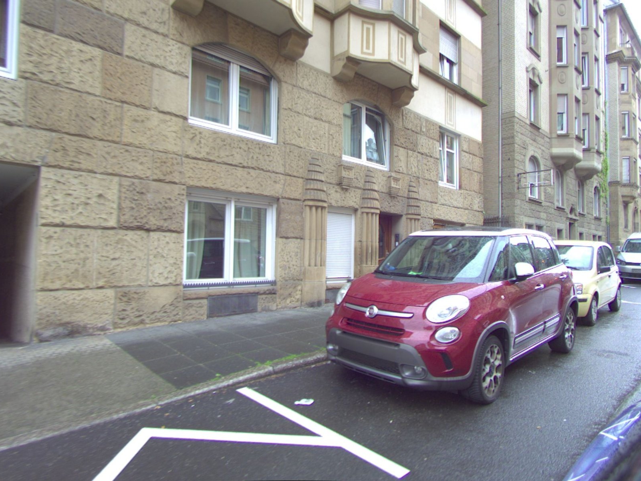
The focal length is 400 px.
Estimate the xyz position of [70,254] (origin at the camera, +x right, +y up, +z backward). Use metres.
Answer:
(-3.47, -0.19, -5.28)

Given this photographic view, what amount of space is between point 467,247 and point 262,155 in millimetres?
3999

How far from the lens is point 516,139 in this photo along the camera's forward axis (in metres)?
16.6

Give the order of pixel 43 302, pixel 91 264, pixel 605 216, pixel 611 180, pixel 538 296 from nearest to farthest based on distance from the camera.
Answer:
pixel 538 296 < pixel 43 302 < pixel 91 264 < pixel 605 216 < pixel 611 180

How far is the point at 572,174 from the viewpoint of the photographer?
21.8 metres

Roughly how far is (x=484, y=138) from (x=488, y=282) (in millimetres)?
15220

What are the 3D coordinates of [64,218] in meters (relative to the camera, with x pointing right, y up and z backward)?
(-3.52, 0.30, -5.23)

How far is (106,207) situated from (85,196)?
1.03 ft

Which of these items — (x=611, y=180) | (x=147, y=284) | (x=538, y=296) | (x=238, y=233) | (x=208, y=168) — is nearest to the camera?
(x=538, y=296)

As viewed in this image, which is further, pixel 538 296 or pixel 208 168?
pixel 208 168

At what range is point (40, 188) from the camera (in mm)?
5054

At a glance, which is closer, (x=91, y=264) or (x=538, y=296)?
(x=538, y=296)

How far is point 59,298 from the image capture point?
17.1 feet

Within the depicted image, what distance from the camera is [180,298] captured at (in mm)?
6435

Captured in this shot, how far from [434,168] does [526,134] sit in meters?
7.78

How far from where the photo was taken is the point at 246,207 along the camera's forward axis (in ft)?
26.8

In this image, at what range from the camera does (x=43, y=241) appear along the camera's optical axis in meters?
5.07

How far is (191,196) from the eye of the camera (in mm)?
6833

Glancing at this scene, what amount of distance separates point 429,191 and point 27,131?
986cm

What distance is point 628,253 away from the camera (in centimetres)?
1516

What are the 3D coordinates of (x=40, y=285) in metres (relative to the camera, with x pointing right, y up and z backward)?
(-3.71, -0.57, -5.03)

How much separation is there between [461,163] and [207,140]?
369 inches
